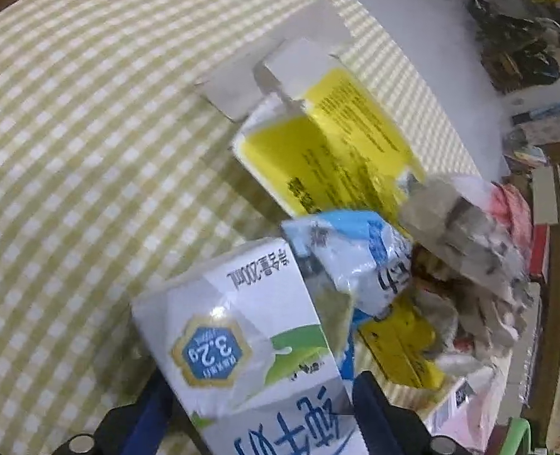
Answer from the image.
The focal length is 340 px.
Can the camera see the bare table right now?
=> no
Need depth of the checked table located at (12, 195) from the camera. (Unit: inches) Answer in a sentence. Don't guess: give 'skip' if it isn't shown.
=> That's 3.6 in.
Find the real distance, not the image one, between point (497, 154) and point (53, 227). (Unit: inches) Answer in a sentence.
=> It's about 93.4 in.
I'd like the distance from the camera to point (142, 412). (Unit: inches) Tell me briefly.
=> Around 3.1 in.
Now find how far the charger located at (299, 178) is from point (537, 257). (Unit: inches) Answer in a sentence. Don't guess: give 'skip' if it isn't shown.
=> skip
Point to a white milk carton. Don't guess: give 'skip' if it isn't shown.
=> (257, 392)
